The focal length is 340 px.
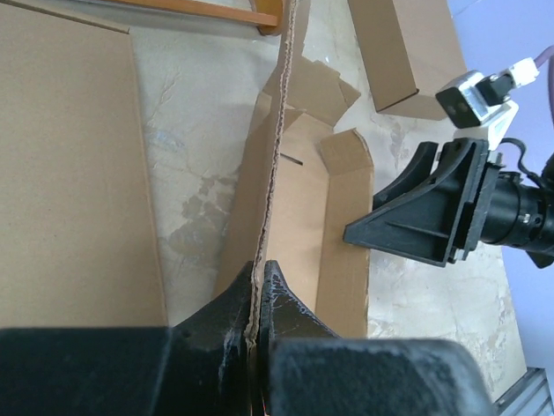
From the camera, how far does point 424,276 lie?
0.445 metres

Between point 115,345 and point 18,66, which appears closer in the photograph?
point 115,345

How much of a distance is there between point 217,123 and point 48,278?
17.6 cm

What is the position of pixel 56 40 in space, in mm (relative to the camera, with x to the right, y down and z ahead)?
(-128, -97, 200)

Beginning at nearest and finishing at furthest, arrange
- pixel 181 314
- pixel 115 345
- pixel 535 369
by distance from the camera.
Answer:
pixel 115 345 < pixel 181 314 < pixel 535 369

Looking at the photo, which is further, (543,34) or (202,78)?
(543,34)

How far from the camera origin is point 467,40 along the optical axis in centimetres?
72.4

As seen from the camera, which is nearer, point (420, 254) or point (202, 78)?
point (420, 254)

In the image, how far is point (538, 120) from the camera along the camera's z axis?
0.622 metres

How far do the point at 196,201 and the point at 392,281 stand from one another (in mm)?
256

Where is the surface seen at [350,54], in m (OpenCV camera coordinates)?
(0.096, -0.201, 0.447)

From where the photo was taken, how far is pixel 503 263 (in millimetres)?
619

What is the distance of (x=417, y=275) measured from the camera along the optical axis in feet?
1.433

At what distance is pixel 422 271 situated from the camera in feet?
1.465

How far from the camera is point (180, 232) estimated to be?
0.839ft

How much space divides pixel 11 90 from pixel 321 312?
252 millimetres

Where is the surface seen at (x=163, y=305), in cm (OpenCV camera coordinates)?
(-6.9, 5.9, 20.7)

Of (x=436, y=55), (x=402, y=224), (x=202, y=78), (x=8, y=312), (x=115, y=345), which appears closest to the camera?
(x=115, y=345)

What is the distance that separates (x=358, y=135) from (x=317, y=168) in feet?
0.167

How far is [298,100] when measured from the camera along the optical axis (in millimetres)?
338

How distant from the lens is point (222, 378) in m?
0.048

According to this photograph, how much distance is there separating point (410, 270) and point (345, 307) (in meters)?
0.197

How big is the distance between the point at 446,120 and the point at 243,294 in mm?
598
